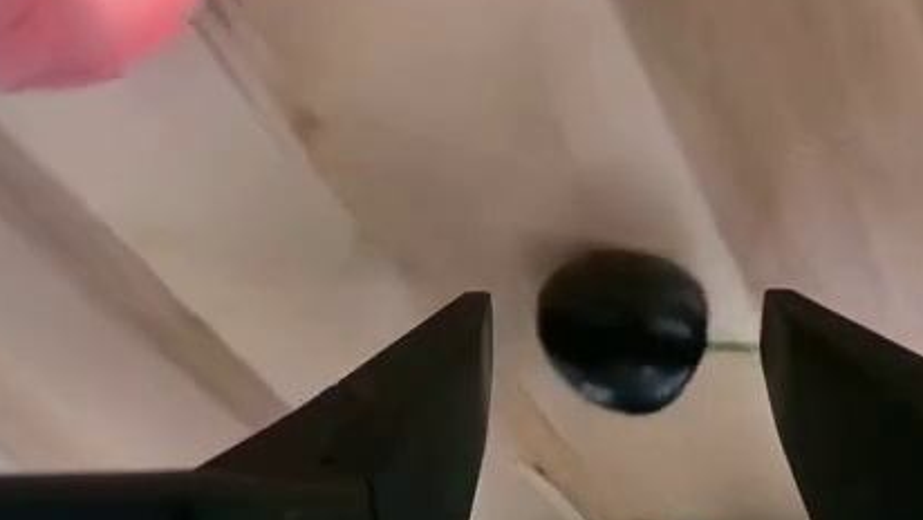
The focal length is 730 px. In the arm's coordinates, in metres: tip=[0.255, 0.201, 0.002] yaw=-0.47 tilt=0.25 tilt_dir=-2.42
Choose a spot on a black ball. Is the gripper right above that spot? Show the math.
Black ball: at (621, 299)
Where the gripper would land: (636, 317)
Error right in the image ≈ -0.003 m
Error up in the image ≈ 0.002 m
Image right, in the arm's axes = (cos(yaw), sin(yaw)) = (cos(-0.47), sin(-0.47)) = (0.892, -0.453)
Image up, in the arm's axes = (-sin(yaw), cos(yaw)) = (0.453, 0.892)
Move = error right * image right + error up * image up = -0.003 * (0.892, -0.453) + 0.002 * (0.453, 0.892) = (-0.002, 0.003) m
Target = tip + move = (0.255, 0.201) + (-0.002, 0.003) = (0.253, 0.204) m
Length of the move = sqrt((-0.002)^2 + 0.003^2) = 0.004 m
Lined up (within 0.02 m)? 0.004 < 0.02, so yes
